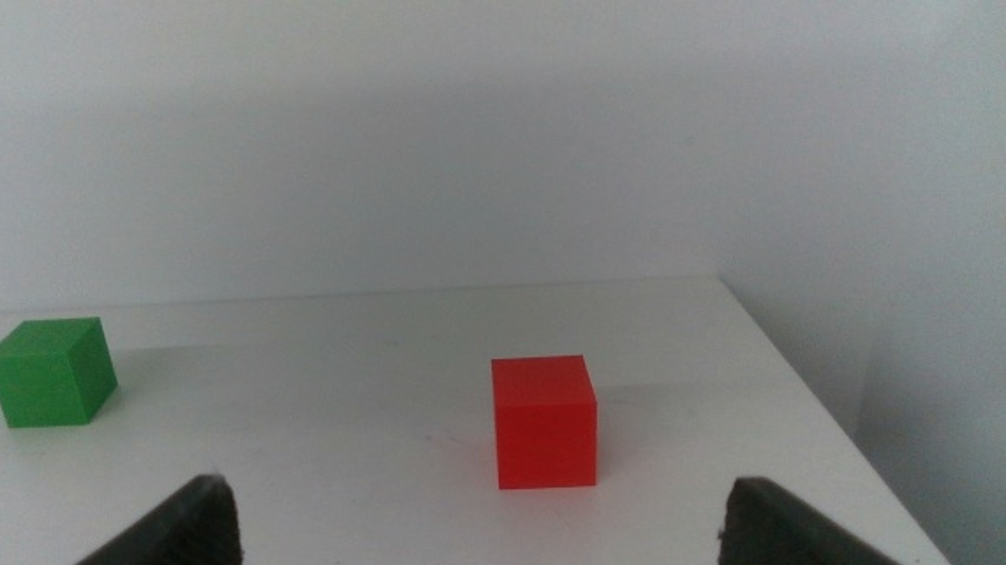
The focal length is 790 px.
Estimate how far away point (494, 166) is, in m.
0.62
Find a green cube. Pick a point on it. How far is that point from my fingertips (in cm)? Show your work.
Where the fingertips would meet: pixel (479, 535), depth ≈ 11.9 cm
Green cube: pixel (48, 363), depth ≈ 47.9 cm
Forward = object depth − fingertip depth = 47.9 − 11.9 = 36.0 cm
Right of the fingertips ≈ -23.6 cm
Down from the fingertips ≈ -0.7 cm
Distance = √(forward² + right² + down²) = √(36.0² + (-23.6)² + (-0.7)²) = 43.1 cm
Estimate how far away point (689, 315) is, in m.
0.58
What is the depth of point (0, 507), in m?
0.42
